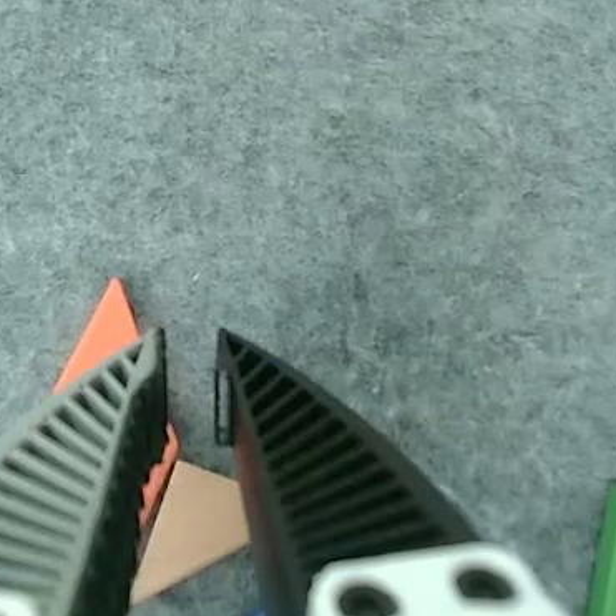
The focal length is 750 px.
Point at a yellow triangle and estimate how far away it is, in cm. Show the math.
Position in the image: (200, 523)
Edge pixels: (153, 529), (225, 556)
Apparent size = √((225 - 153)² + (556 - 529)²) = 77 px
True size ≈ 1.8 cm
Depth = focal length · true size / apparent size = 750 · 1.8 / 77 = 17.5 cm
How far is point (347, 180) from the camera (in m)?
0.23
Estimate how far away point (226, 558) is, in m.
0.18
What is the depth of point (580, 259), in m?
0.22
